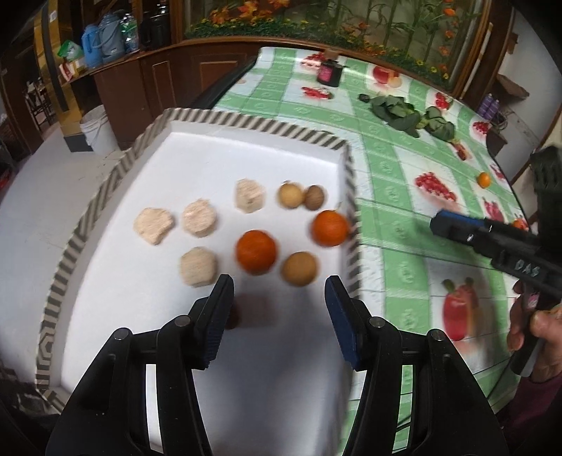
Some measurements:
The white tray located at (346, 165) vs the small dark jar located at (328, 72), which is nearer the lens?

white tray

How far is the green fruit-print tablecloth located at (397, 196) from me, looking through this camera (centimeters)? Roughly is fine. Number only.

24

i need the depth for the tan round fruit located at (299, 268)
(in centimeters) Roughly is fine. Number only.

15

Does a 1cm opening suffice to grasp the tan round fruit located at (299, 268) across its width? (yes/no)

no

